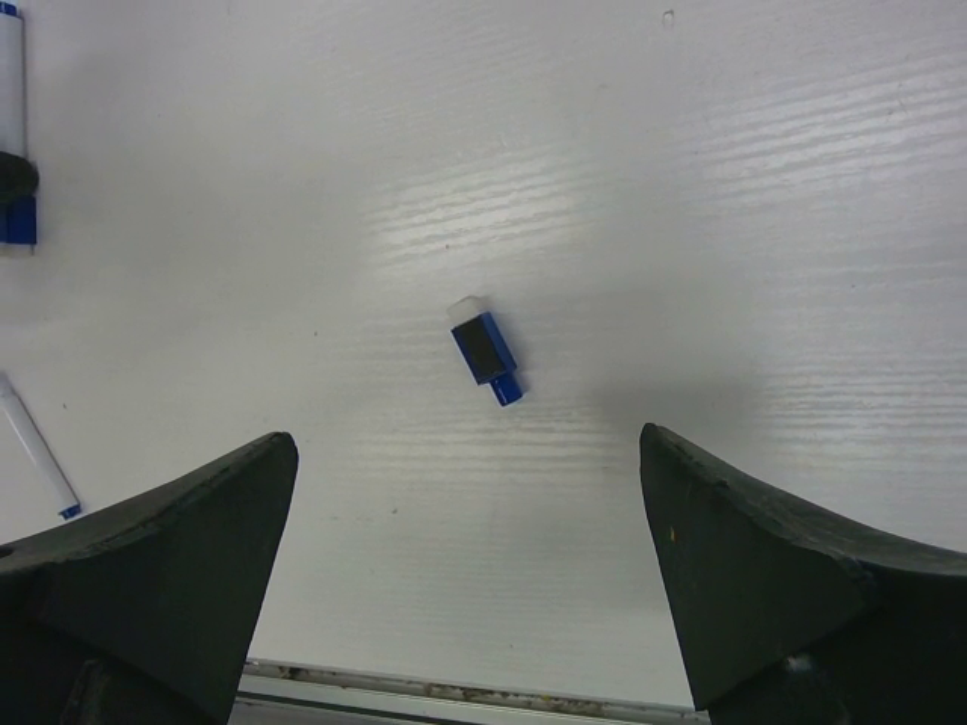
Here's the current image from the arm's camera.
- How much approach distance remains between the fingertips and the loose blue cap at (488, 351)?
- Something like 5.6 cm.
